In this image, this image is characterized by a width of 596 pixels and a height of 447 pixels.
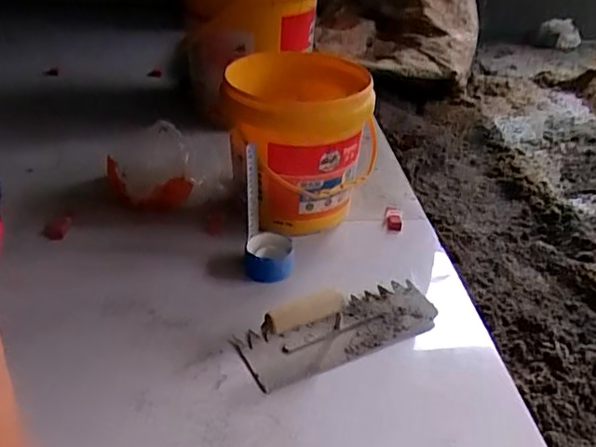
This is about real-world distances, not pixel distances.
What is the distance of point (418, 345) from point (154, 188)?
1.666ft

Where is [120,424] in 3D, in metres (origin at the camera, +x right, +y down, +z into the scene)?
(-0.199, 0.225, 0.630)

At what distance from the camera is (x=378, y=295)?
83.3cm

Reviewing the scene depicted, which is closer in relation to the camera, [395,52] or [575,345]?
[575,345]

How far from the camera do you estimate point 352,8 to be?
1591 mm

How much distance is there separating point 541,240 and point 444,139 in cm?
40.3

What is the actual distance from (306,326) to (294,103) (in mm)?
319

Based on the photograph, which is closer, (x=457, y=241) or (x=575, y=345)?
(x=575, y=345)

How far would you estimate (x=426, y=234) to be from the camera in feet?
3.207

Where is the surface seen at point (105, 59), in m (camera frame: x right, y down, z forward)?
(-0.512, -0.438, 1.493)

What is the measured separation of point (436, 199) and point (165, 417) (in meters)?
0.763

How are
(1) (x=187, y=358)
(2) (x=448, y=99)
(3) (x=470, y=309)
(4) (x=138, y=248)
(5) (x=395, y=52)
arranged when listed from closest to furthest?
1. (1) (x=187, y=358)
2. (3) (x=470, y=309)
3. (4) (x=138, y=248)
4. (5) (x=395, y=52)
5. (2) (x=448, y=99)

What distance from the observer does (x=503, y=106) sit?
194.1 centimetres

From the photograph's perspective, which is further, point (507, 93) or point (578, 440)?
point (507, 93)

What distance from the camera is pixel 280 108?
83.4 cm

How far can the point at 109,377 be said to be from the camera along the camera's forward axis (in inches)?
27.26

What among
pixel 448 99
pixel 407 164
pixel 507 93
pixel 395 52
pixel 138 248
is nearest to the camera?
pixel 138 248

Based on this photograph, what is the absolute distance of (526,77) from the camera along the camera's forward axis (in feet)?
6.428

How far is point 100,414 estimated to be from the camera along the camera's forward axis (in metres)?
0.637

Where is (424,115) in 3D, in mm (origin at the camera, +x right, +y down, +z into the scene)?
(364, -313, 1615)

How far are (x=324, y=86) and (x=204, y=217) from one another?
30.5 centimetres

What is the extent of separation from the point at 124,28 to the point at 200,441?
112.9 cm

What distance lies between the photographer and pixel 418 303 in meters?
0.812
